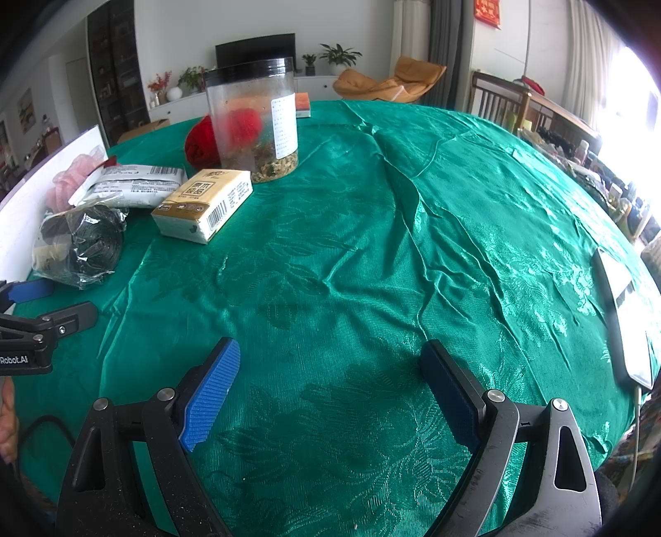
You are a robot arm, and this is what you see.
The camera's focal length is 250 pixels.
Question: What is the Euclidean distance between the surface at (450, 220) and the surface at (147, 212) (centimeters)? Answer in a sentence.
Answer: A string stretched from the surface at (450, 220) to the surface at (147, 212) would measure 28.3 cm.

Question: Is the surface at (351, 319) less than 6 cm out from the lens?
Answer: No

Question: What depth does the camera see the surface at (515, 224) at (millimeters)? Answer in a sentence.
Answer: The camera sees the surface at (515, 224) at a depth of 190 mm.

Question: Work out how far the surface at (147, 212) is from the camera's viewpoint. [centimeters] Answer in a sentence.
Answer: The estimated depth of the surface at (147, 212) from the camera is 20.7 cm.

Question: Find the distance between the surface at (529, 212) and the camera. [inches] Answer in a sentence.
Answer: From the viewpoint of this photo, the surface at (529, 212) is 8.1 in away.

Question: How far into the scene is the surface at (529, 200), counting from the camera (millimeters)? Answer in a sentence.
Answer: Seen from the camera, the surface at (529, 200) lies at a depth of 225 mm.

